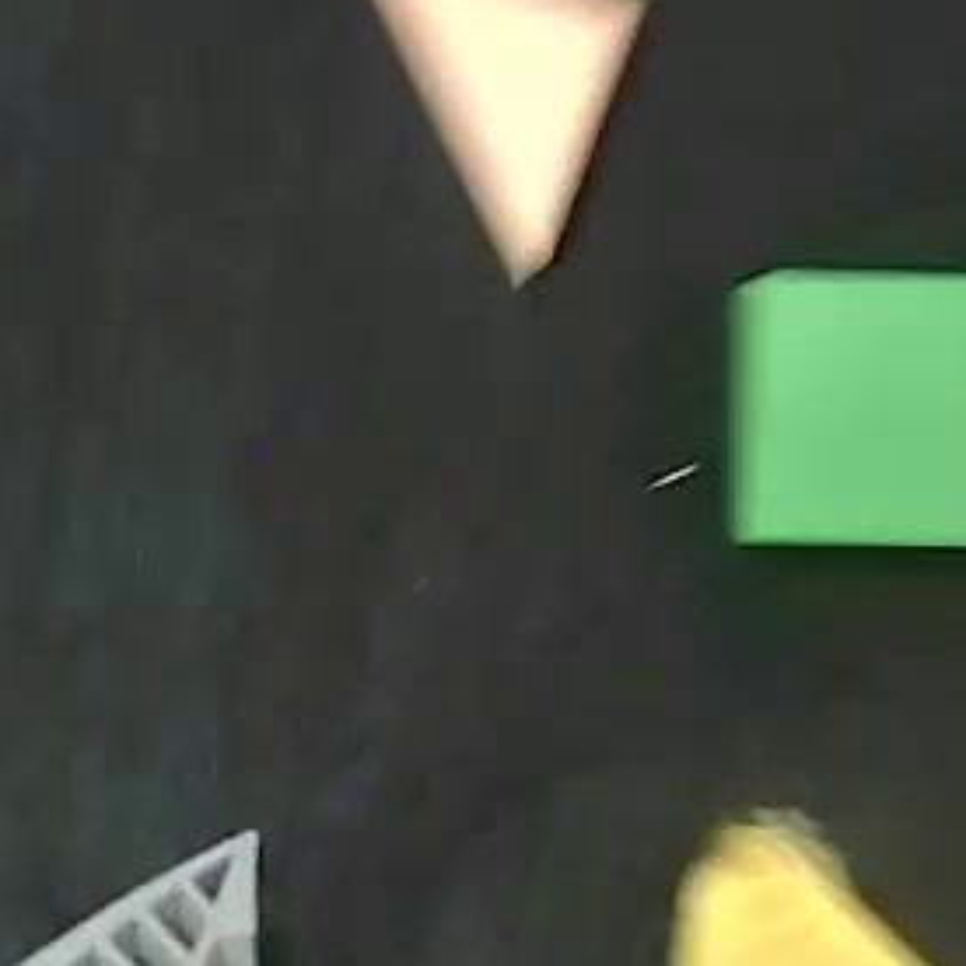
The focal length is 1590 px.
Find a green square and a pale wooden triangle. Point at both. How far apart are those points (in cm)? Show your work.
Green square: at (887, 383), depth: about 21.2 cm
Pale wooden triangle: at (512, 47), depth: about 21.1 cm
Difference across the image: about 6.7 cm
Depth difference = 21.2 - 21.1 = 0.1 cm
Straight-line distance = sqrt(difference across the image^2 + depth difference^2) = sqrt(6.7^2 + 0.1^2) = 6.7 cm
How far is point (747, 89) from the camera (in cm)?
21.5
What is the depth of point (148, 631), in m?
0.228
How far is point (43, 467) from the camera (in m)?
0.225
